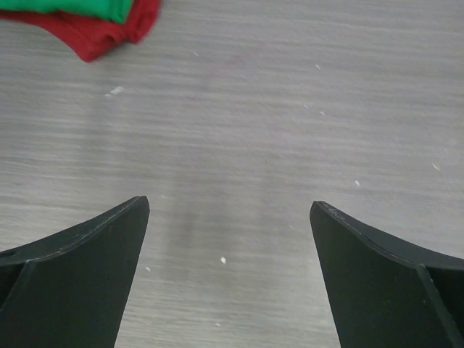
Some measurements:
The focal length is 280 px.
how far the green cloth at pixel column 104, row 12 from gripper fingers
Estimated at 11.6 inches.
